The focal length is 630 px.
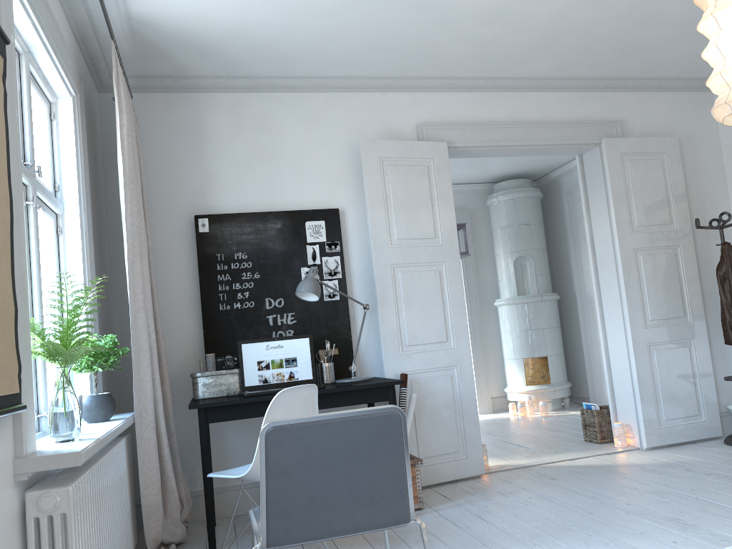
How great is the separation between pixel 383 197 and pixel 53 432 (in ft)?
8.76

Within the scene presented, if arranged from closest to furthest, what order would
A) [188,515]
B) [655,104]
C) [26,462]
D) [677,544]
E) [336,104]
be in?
1. [26,462]
2. [677,544]
3. [188,515]
4. [336,104]
5. [655,104]

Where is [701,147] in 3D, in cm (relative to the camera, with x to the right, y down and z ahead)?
(272, -112, 513)

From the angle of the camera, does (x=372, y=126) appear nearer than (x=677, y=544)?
No

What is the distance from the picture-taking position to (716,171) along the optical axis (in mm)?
5134

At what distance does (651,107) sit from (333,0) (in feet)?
9.73

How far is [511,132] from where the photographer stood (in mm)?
4695

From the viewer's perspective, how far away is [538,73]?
4.65m

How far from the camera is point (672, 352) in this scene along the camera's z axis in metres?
4.75

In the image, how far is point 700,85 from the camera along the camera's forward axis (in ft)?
16.8

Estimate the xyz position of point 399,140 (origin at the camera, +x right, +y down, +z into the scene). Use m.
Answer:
(0.23, -1.00, 4.37)

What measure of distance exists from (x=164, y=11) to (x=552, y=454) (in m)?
3.97

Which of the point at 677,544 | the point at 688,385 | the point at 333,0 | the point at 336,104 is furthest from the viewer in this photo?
the point at 688,385

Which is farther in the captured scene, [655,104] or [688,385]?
[655,104]

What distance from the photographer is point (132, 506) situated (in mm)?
3106

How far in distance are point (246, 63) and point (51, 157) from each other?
1.46m

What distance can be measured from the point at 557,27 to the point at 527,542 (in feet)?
9.92

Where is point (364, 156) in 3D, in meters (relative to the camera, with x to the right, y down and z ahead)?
(-0.01, -0.87, 4.26)

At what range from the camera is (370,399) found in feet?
11.6

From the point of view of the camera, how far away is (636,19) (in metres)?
3.97

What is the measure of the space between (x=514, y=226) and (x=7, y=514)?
645cm

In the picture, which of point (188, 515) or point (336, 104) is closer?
point (188, 515)

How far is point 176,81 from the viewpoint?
13.5 ft
